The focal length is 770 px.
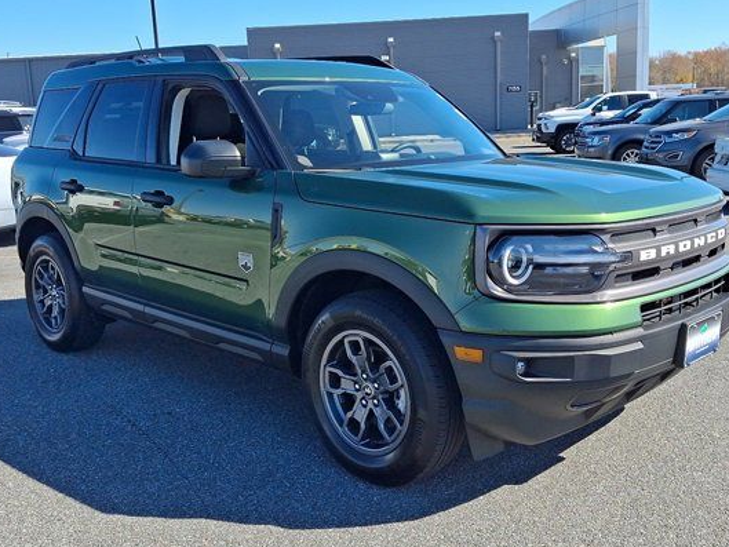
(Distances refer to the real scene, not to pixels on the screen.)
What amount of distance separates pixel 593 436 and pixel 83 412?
279 centimetres

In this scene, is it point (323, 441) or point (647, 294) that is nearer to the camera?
point (647, 294)

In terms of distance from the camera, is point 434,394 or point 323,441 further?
point 323,441

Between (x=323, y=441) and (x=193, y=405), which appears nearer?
(x=323, y=441)

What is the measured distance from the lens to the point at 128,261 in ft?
15.3

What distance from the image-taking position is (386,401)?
3449 millimetres

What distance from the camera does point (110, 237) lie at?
4.77m

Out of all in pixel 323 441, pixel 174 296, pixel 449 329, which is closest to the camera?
pixel 449 329

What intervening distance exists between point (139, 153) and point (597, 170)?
8.69ft

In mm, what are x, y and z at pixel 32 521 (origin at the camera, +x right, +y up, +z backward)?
(-1387, -1035, -3214)

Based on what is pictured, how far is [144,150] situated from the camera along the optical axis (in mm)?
4581

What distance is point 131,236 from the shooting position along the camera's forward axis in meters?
4.58

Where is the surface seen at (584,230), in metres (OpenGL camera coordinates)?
(0.85, 0.16, -2.95)

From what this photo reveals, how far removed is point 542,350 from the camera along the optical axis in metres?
2.87

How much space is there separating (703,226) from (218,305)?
2.42 metres

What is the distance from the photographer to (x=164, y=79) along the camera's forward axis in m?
4.49

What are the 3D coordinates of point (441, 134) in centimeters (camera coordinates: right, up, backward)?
(46, 82, -453)

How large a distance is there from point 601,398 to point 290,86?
7.61ft

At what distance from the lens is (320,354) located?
356 cm

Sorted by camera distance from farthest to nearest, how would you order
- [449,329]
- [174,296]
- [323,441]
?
[174,296]
[323,441]
[449,329]

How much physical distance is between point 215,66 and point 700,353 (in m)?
2.83

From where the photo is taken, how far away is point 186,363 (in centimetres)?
522

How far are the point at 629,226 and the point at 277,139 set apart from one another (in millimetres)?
1749
